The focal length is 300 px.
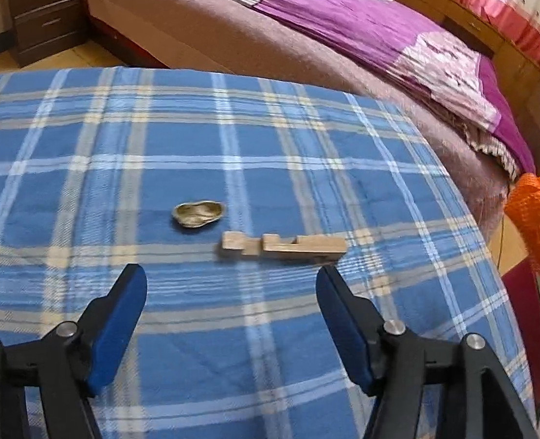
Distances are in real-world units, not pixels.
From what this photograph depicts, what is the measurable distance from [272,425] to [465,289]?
0.186 metres

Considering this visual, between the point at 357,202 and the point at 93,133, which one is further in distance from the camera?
the point at 357,202

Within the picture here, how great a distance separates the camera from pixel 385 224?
0.714 feet

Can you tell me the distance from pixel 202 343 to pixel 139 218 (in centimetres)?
7.9

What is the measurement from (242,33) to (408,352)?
0.819 metres

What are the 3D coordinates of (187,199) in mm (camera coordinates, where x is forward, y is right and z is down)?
(177, -50, -12)

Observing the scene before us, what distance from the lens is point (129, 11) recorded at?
86.2 cm

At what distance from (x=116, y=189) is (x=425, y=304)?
220 mm

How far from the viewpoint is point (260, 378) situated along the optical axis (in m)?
0.133

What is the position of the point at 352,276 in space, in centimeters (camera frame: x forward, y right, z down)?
(18.2, 5.2, 3.6)

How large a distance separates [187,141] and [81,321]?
0.157m

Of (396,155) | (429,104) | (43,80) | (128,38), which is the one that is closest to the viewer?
(43,80)

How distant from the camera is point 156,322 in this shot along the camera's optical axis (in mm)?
133

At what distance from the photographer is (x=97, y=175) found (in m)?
0.165

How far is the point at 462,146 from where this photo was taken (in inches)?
22.49

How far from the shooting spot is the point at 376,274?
19.0 centimetres

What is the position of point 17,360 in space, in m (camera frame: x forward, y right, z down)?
(0.053, -0.067, 0.042)

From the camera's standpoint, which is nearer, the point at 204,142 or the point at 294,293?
the point at 294,293

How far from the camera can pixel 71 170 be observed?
160mm

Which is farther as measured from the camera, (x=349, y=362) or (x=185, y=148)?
(x=185, y=148)

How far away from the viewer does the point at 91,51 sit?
1.127 meters

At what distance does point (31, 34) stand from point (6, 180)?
1444 mm

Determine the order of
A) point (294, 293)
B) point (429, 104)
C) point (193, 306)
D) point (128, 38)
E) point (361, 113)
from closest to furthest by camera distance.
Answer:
1. point (193, 306)
2. point (294, 293)
3. point (361, 113)
4. point (429, 104)
5. point (128, 38)
